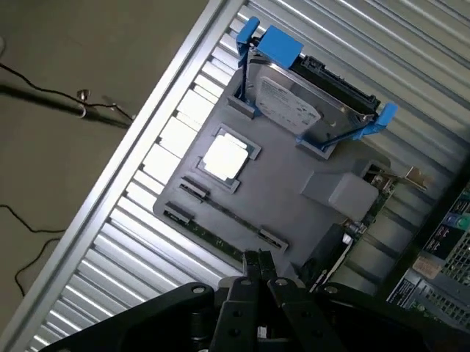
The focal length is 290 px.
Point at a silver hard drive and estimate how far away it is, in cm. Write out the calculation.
Pixel: (286, 99)
Edges: (247, 79), (352, 131)
Apparent size = √((352 - 247)² + (131 - 79)²) = 117 px
Physical size ≈ 9.9 cm
Distance from the camera = focal length × physical size / apparent size = 290 × 9.9 / 117 = 24.5 cm
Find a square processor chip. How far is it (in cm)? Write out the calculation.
Pixel: (224, 158)
Edges: (214, 175), (236, 139)
Apparent size = √((236 - 214)² + (175 - 139)²) = 42 px
Physical size ≈ 4.9 cm
Distance from the camera = focal length × physical size / apparent size = 290 × 4.9 / 42 = 33.8 cm
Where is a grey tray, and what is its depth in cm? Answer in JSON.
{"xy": [293, 198], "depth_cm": 34.6}
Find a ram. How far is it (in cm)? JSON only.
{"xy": [219, 235], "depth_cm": 35.0}
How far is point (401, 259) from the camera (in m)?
0.338
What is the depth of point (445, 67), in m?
0.343
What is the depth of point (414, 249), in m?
0.337
